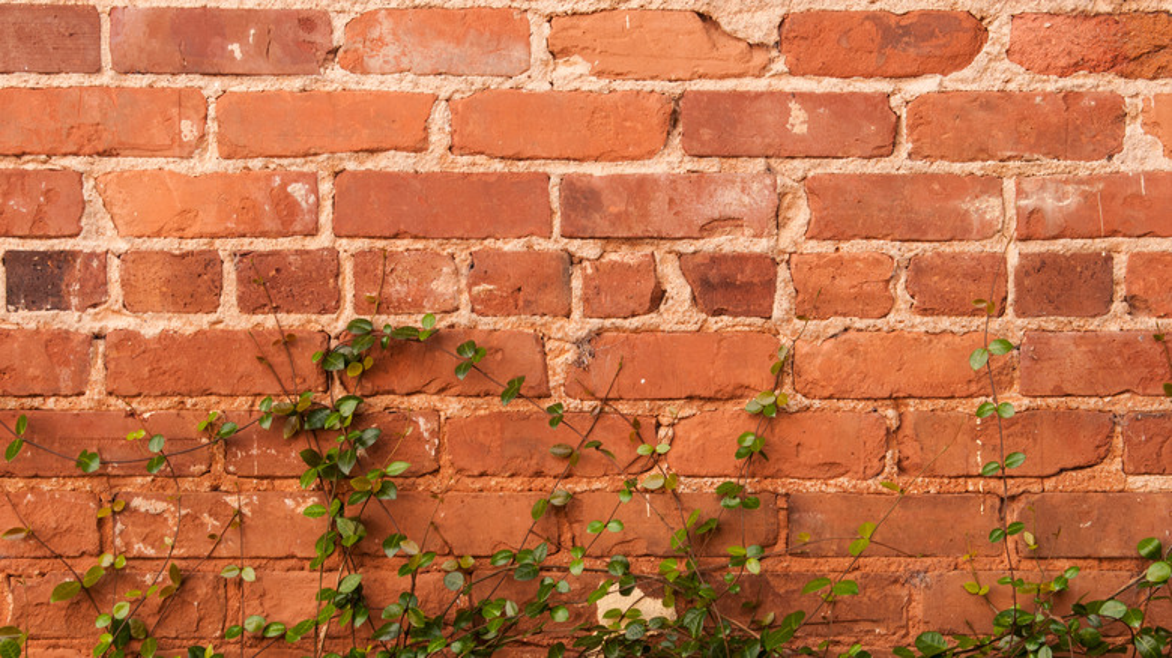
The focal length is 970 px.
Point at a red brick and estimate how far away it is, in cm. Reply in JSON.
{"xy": [218, 41], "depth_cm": 89.9}
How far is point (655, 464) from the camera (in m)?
0.917
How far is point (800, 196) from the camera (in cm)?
90.3
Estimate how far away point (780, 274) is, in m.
0.905
